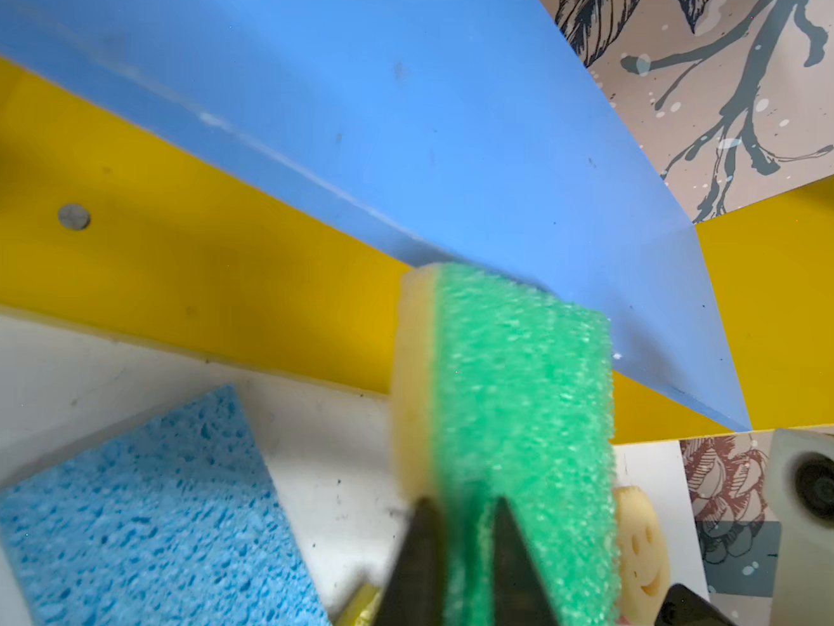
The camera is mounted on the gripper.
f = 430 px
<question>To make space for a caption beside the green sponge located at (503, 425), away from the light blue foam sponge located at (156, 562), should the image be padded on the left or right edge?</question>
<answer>Right</answer>
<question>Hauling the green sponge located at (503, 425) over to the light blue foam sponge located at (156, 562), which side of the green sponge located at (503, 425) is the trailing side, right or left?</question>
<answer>Right</answer>
